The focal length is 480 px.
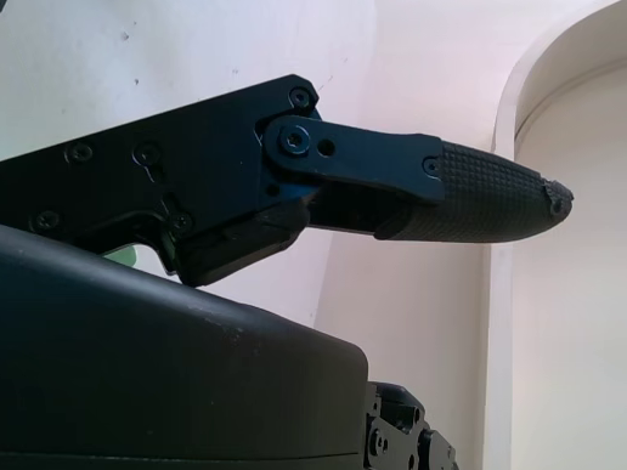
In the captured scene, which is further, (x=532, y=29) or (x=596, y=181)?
(x=532, y=29)

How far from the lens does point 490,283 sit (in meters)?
0.553

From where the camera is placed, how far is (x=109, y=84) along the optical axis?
0.260 meters

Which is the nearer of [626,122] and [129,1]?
[129,1]

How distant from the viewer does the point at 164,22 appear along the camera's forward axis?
11.89 inches

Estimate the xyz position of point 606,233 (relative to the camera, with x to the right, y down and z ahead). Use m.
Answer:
(0.378, -0.002, 0.600)

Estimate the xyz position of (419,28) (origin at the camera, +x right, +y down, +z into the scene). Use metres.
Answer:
(0.212, -0.412, 0.940)

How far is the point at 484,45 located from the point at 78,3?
81.8 centimetres

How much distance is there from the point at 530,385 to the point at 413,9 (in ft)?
2.520

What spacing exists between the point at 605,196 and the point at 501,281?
0.710 feet

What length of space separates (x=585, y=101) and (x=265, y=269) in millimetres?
558

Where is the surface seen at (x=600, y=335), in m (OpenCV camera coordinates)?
(0.339, 0.119, 0.549)

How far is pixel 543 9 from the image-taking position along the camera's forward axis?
88.2 centimetres

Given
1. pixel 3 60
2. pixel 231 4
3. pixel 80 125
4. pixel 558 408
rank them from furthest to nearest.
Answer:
pixel 558 408 → pixel 231 4 → pixel 80 125 → pixel 3 60

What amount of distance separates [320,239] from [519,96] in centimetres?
37.1

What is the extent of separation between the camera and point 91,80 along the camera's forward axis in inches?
9.72

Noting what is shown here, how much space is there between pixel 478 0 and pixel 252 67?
71.9 centimetres

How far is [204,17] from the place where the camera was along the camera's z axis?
13.62 inches

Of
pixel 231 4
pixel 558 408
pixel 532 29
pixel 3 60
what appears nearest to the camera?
pixel 3 60

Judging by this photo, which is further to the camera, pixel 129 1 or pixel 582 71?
pixel 582 71

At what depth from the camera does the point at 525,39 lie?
86.6 cm

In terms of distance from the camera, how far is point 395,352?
24.28 inches

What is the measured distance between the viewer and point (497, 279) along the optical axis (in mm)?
550
